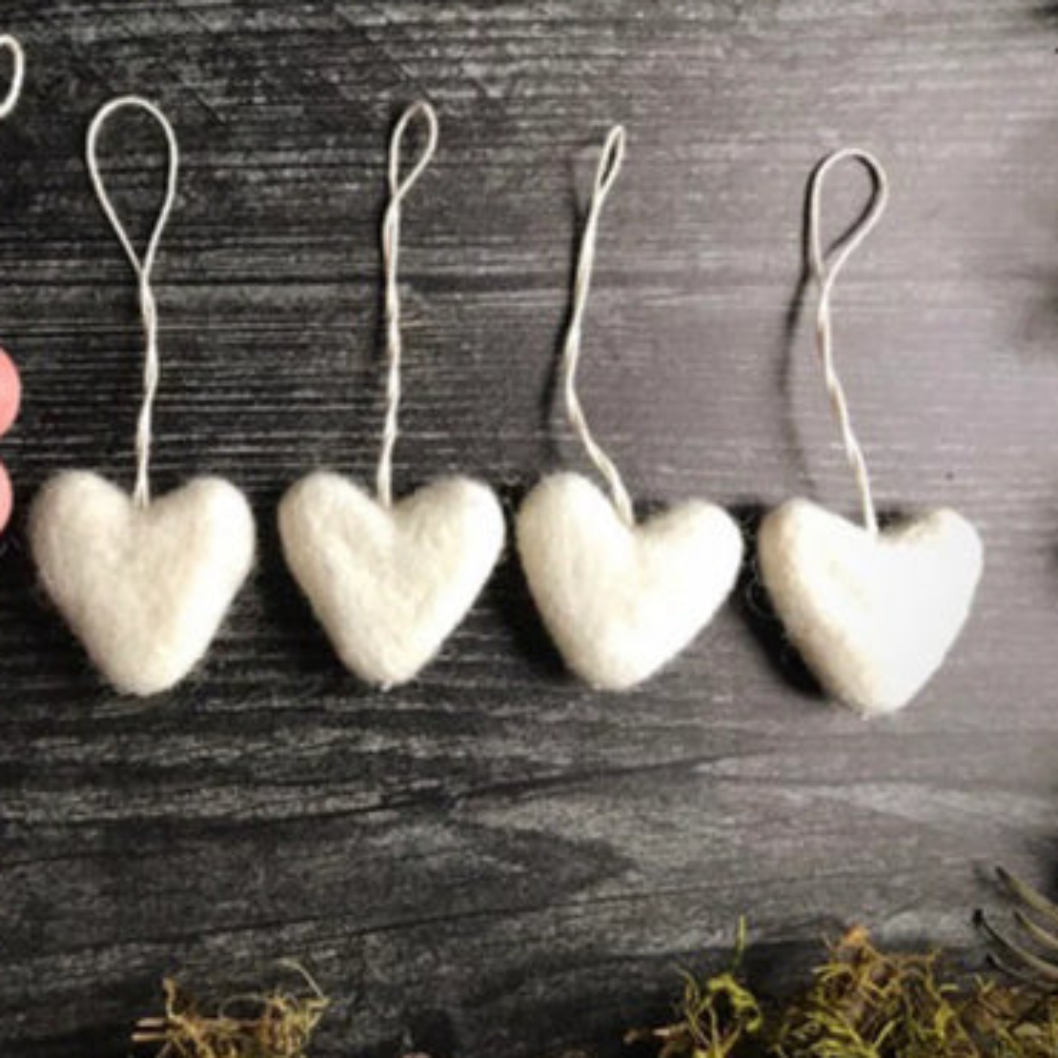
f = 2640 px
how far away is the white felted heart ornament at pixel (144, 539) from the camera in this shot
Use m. About 0.399 metres
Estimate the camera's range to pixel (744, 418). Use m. About 0.413 metres
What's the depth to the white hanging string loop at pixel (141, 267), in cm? About 40.5 centimetres
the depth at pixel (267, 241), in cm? About 40.7 centimetres
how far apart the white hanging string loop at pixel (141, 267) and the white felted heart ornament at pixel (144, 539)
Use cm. About 4.2 centimetres
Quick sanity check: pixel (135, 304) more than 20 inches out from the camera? No
